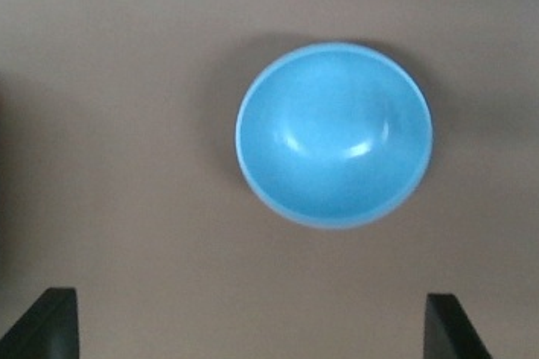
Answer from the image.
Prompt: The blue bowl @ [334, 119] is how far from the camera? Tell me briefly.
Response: From the viewpoint of this photo, the blue bowl @ [334, 119] is 45 centimeters away.

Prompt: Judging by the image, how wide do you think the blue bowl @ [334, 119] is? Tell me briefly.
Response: Side to side, the width of the blue bowl @ [334, 119] is about 14 centimeters.

